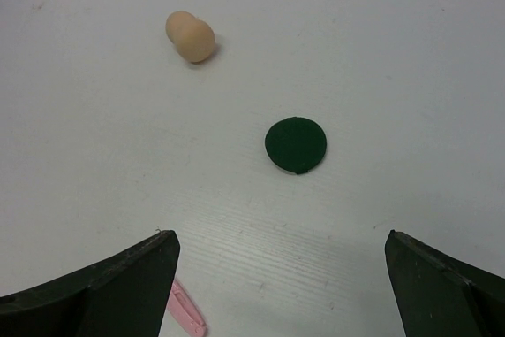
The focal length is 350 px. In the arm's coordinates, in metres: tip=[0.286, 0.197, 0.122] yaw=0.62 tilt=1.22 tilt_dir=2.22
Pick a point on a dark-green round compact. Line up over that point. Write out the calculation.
Dark-green round compact: at (296, 146)
Where the gripper would land: (296, 274)
Error right in the picture: about 0.002 m
Error up in the picture: about 0.104 m
Picture right, in the arm's axes = (cos(yaw), sin(yaw)) = (cos(0.62), sin(0.62)) = (0.814, 0.581)
Picture up, in the arm's axes = (-sin(yaw), cos(yaw)) = (-0.581, 0.814)
Move = error right * picture right + error up * picture up = 0.002 * (0.814, 0.581) + 0.104 * (-0.581, 0.814) = (-0.059, 0.086) m
Target = tip + move = (0.286, 0.197) + (-0.059, 0.086) = (0.227, 0.283) m
Length of the move = sqrt((-0.059)^2 + 0.086^2) = 0.104 m
Lined up before moving (within 0.02 m)? 0.104 >= 0.02, so no
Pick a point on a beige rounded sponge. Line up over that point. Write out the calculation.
Beige rounded sponge: at (192, 36)
Where the gripper would land: (296, 274)
Error right in the picture: about -0.089 m
Error up in the picture: about 0.208 m
Picture right, in the arm's axes = (cos(yaw), sin(yaw)) = (cos(0.62), sin(0.62)) = (0.814, 0.581)
Picture up, in the arm's axes = (-sin(yaw), cos(yaw)) = (-0.581, 0.814)
Move = error right * picture right + error up * picture up = -0.089 * (0.814, 0.581) + 0.208 * (-0.581, 0.814) = (-0.193, 0.118) m
Target = tip + move = (0.286, 0.197) + (-0.193, 0.118) = (0.093, 0.315) m
Length of the move = sqrt((-0.193)^2 + 0.118^2) = 0.226 m
Lined up before moving (within 0.02 m)? 0.226 >= 0.02, so no
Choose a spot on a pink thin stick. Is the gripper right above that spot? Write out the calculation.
Pink thin stick: at (187, 309)
Where the gripper would land: (296, 274)
Error right in the picture: about -0.082 m
Error up in the picture: about -0.025 m
Picture right, in the arm's axes = (cos(yaw), sin(yaw)) = (cos(0.62), sin(0.62)) = (0.814, 0.581)
Picture up, in the arm's axes = (-sin(yaw), cos(yaw)) = (-0.581, 0.814)
Move = error right * picture right + error up * picture up = -0.082 * (0.814, 0.581) + (-0.025) * (-0.581, 0.814) = (-0.052, -0.068) m
Target = tip + move = (0.286, 0.197) + (-0.052, -0.068) = (0.234, 0.129) m
Length of the move = sqrt((-0.052)^2 + (-0.068)^2) = 0.086 m
Lined up (within 0.02 m)? 0.086 >= 0.02, so no
